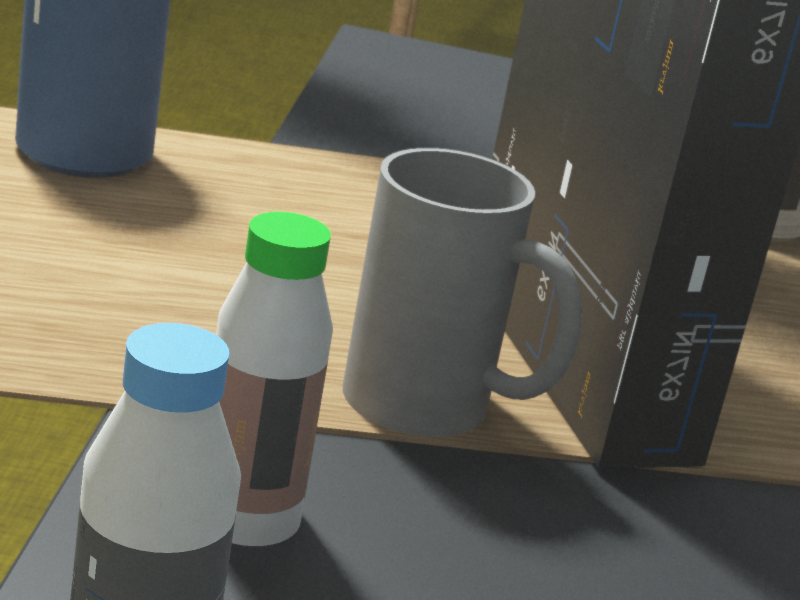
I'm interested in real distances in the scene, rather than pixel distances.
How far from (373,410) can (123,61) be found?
0.885ft

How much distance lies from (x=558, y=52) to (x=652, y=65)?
0.096 metres

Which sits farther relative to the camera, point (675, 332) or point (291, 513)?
point (675, 332)

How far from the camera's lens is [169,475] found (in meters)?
0.488

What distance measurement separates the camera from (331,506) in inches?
26.79

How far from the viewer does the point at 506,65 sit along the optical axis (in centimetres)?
123.3

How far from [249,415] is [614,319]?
0.183 m

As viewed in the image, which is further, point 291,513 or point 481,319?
point 481,319

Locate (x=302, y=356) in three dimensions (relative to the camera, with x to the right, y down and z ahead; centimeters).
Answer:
(-3.6, 2.1, 61.3)

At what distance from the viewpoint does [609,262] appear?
72.8cm

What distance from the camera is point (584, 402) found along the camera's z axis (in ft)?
2.459

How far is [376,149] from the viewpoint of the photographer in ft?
3.412

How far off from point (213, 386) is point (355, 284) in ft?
1.234

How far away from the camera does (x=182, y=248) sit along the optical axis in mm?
863

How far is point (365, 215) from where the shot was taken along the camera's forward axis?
3.083 feet

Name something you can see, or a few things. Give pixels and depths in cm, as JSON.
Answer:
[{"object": "mug", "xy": [448, 294], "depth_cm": 70.5}]

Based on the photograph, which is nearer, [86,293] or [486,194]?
[486,194]

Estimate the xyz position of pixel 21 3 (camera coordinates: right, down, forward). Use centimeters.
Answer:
(-72.9, -57.1, 322.9)
